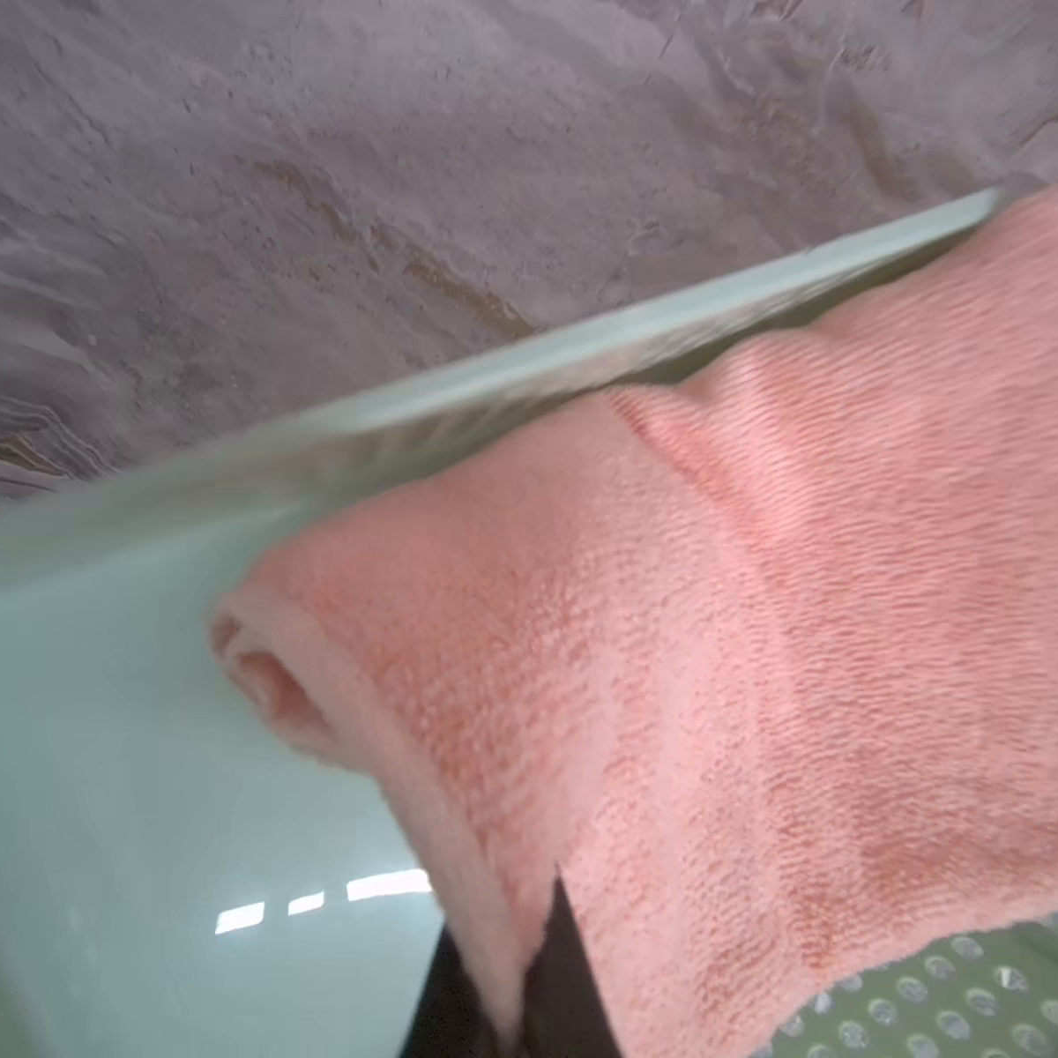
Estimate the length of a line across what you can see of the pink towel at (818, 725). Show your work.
Actual span ≈ 16.1 cm
Edge pixels: (667, 387), (918, 947)
Span in the image = sqrt((918 - 667)^2 + (947 - 387)^2) = 614 px
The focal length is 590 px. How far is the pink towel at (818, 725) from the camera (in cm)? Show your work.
Distance from the camera = focal length * actual span / span in the image = 590 * 16.1 / 614 = 15.5 cm
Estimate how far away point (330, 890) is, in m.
0.185
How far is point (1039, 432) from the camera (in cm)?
16.2
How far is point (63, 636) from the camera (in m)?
0.169
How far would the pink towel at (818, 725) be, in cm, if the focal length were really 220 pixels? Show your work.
Distance from the camera = focal length * actual span / span in the image = 220 * 16.1 / 614 = 5.8 cm
